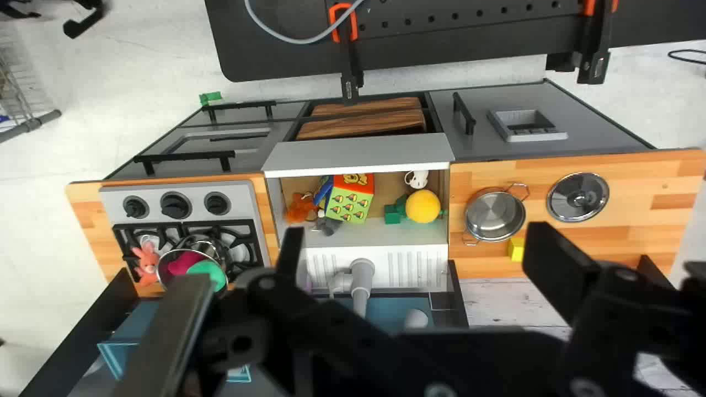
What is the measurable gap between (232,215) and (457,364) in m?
0.739

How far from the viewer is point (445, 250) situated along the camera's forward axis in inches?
31.16

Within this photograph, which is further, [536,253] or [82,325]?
[82,325]

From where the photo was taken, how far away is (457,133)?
34.53 inches

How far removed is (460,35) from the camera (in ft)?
1.566

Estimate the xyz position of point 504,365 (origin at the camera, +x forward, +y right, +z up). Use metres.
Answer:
(0.082, 0.031, -0.034)

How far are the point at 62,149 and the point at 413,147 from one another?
133.3 centimetres

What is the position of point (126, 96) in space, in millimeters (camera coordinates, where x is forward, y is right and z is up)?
(1340, -749, 340)

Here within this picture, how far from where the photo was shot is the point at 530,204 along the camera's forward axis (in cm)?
73.4

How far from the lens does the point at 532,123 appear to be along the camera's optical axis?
94.7 cm

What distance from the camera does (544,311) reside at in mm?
732

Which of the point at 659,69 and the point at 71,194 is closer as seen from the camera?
the point at 71,194

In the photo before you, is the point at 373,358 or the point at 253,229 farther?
the point at 253,229

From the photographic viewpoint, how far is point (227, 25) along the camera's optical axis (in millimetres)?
486

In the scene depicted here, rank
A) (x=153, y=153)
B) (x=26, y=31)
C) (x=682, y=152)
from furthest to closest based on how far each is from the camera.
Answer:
(x=26, y=31)
(x=153, y=153)
(x=682, y=152)

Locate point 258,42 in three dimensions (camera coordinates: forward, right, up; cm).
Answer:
(49.3, -11.5, 19.1)

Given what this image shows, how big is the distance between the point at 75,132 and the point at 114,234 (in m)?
0.833

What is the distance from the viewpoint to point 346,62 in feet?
1.523

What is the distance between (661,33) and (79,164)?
169.3 centimetres

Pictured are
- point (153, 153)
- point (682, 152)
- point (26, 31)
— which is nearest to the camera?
point (682, 152)

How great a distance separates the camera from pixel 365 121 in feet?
3.380

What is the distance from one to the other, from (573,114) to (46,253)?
6.467 ft

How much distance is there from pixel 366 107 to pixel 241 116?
1.207ft
